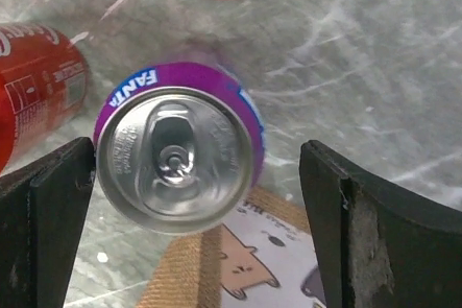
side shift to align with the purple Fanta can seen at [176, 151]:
left 0.9 cm
